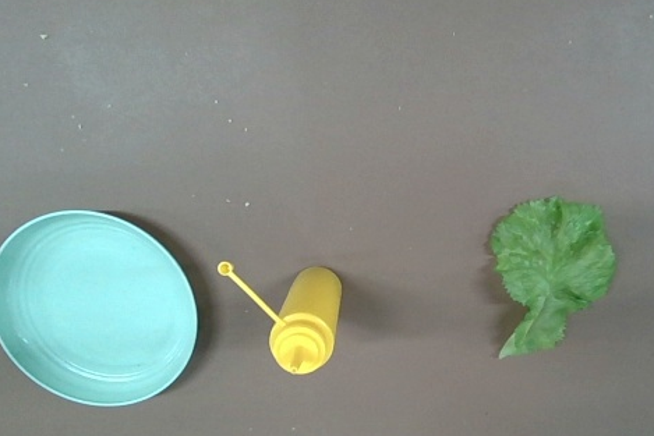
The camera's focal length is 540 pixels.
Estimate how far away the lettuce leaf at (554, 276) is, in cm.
54.0
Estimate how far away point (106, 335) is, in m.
0.540
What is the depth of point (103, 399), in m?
0.540
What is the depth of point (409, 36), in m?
0.471
